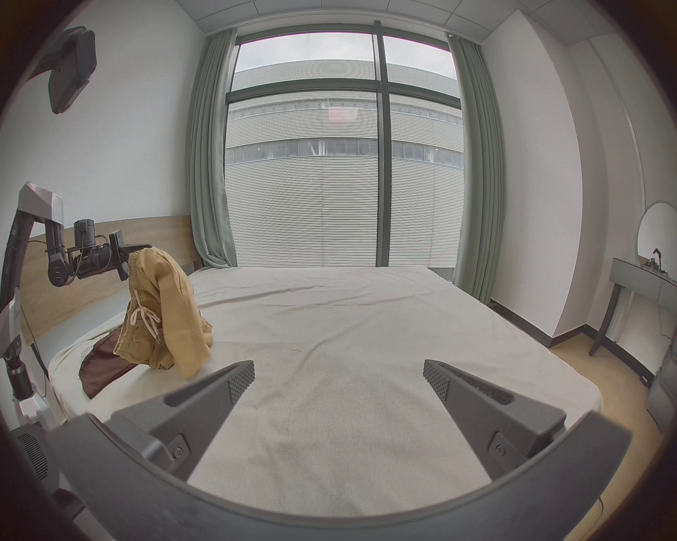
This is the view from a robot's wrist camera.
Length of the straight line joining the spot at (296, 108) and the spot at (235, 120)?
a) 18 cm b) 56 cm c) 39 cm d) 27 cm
b)
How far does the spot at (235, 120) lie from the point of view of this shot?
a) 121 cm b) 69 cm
a)
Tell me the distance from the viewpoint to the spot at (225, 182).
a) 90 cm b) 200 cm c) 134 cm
c)
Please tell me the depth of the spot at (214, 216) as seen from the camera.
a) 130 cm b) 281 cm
a)
